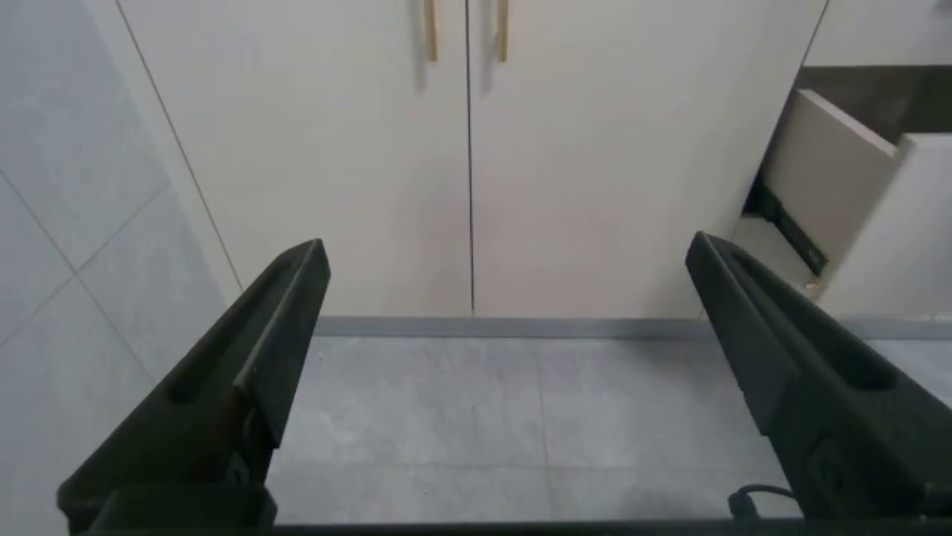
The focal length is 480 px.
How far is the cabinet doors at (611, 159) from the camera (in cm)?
66.7
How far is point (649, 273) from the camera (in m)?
0.81
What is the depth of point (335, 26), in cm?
54.9
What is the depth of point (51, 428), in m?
0.49
